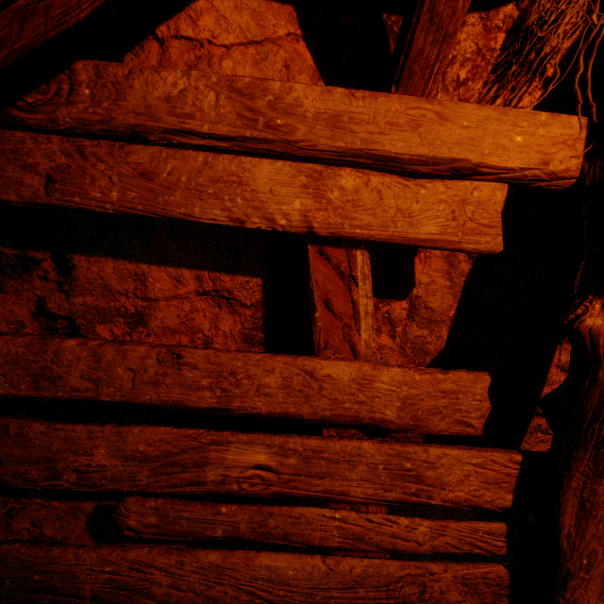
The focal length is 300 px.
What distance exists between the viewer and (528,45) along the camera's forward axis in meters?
1.19

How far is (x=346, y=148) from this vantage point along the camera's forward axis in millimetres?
1079

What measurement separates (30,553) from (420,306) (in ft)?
6.47

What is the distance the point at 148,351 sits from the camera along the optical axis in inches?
42.8

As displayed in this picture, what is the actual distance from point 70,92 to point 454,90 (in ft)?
5.12

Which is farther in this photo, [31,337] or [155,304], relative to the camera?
[155,304]

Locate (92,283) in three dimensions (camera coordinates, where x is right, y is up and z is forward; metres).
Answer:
(-1.00, 0.09, 1.43)

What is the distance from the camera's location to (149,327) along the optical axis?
1491mm

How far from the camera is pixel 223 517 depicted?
1.16 m

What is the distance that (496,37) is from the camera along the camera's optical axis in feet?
4.27

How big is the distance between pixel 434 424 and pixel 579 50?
1558 millimetres

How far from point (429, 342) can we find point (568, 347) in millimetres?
652

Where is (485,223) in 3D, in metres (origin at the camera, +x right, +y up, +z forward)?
(0.68, 0.29, 1.11)

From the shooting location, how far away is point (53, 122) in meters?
1.03

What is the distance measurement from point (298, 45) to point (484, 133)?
0.92 metres

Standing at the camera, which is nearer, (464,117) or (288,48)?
(464,117)

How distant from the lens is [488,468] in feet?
3.89

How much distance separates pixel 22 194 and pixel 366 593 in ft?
6.42

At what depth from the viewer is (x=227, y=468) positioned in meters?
1.14

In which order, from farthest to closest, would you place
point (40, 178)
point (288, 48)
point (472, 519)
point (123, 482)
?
point (472, 519) > point (288, 48) > point (123, 482) > point (40, 178)

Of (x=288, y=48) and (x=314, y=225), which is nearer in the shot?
(x=314, y=225)

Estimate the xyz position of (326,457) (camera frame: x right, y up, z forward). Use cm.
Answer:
(9, -59, 115)

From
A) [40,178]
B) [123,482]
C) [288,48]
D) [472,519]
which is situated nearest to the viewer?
[40,178]
